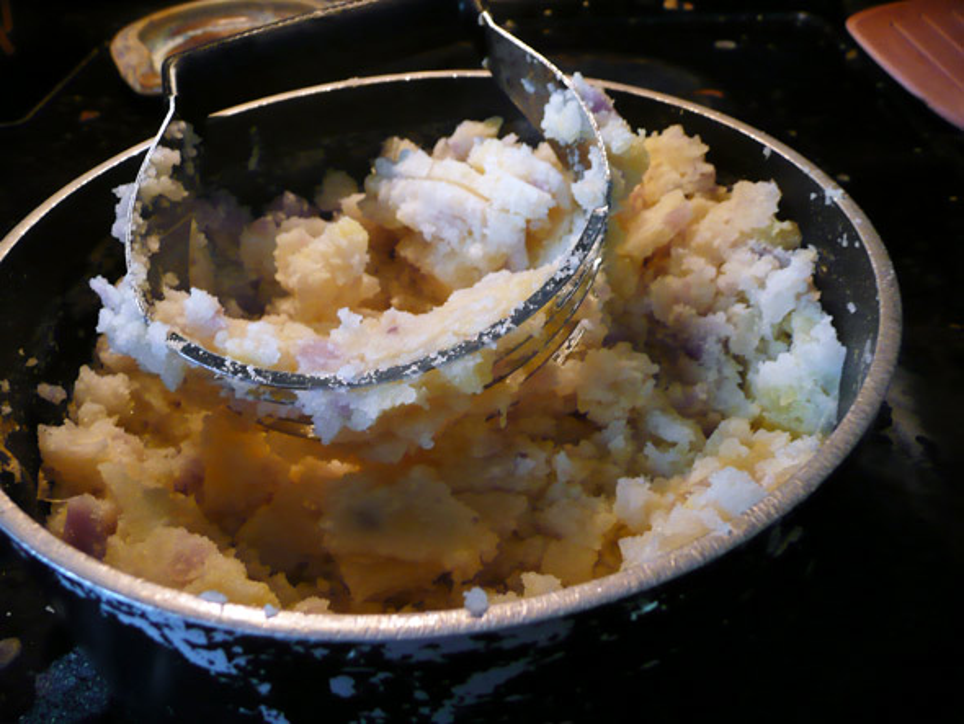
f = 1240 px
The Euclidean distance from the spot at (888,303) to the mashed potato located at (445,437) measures 4 inches.
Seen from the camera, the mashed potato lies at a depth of 11 inches.
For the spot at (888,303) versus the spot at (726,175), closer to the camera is the spot at (888,303).
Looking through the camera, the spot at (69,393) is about 11 inches away.
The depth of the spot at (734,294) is 12 inches.
